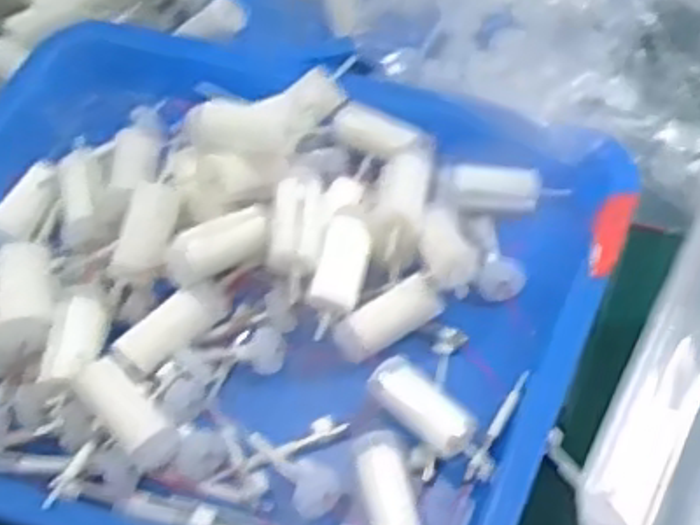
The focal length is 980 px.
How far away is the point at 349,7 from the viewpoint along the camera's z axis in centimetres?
57.7

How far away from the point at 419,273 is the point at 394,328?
2.7 cm

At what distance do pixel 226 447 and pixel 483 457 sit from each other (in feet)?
0.368

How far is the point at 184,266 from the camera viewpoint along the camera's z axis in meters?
0.454

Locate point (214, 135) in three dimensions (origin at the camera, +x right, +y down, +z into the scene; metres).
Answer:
(-0.059, -0.057, 0.471)

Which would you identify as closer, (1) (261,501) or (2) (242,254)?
(1) (261,501)

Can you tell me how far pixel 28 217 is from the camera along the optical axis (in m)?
0.521

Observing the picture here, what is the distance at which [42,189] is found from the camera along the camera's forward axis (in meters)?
0.524

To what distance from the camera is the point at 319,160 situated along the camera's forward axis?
500 millimetres

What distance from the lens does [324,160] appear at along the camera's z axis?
19.73 inches

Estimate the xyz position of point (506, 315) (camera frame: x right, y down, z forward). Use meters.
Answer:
(0.074, 0.025, 0.451)

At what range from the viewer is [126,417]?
423 millimetres

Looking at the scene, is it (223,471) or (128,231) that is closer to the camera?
(223,471)

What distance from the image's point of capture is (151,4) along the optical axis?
61.8 centimetres

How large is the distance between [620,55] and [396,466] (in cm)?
26.0

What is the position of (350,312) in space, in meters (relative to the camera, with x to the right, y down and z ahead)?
(0.002, 0.023, 0.443)

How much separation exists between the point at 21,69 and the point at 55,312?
168mm

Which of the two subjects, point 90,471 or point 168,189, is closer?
point 90,471

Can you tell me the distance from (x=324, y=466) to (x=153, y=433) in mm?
71

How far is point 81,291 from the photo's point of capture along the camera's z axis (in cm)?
47.4

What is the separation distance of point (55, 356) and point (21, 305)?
0.122 ft
